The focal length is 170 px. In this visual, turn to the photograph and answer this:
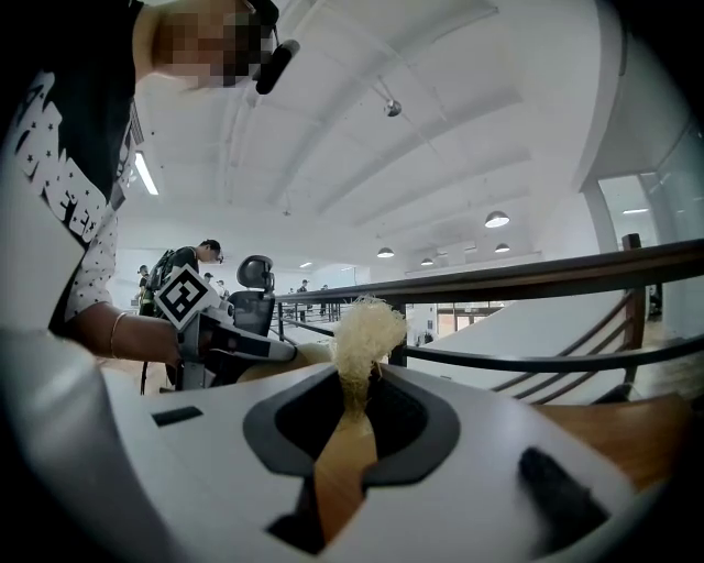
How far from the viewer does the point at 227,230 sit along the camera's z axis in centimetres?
370.0

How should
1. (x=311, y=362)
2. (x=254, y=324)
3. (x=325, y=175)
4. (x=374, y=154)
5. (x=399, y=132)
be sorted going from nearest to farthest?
(x=311, y=362), (x=254, y=324), (x=399, y=132), (x=374, y=154), (x=325, y=175)

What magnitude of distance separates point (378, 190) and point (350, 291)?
14.036ft

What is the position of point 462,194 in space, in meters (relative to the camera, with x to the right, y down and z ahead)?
(2.949, -2.408, 3.826)

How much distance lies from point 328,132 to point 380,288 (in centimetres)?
290.2

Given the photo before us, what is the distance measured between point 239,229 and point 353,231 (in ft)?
12.230

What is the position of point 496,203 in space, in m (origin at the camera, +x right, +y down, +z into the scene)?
(4.303, -2.355, 3.898)

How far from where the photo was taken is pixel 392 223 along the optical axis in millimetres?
5739

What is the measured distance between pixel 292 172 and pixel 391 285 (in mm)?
3759

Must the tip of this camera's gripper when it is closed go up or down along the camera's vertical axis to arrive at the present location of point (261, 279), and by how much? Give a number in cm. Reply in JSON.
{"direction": "up", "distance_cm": 5.7}

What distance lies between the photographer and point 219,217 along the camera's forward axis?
348.5 centimetres

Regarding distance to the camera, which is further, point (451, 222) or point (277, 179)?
point (451, 222)

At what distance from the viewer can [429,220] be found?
5.284 meters

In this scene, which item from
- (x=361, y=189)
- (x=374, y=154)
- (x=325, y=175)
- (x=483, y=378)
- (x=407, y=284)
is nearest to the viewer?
(x=407, y=284)

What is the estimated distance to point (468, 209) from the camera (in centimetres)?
446.5

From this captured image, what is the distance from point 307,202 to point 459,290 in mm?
5118

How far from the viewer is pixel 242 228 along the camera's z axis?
3.928 m

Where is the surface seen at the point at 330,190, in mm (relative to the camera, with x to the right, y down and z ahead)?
(-706, -2471, 4189)

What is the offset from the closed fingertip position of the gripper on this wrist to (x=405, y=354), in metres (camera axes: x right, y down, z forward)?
(0.176, 0.202, 0.423)

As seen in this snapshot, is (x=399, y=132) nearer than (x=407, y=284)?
No

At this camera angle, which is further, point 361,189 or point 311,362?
point 361,189

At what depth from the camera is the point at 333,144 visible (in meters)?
2.655

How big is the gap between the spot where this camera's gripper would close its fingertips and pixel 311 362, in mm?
119

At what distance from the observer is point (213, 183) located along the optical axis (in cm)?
261.6

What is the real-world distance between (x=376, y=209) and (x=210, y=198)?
472.1 cm

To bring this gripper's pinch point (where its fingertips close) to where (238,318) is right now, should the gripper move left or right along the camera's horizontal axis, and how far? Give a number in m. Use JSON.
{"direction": "left", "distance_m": 0.558}

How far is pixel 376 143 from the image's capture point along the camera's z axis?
8.836ft
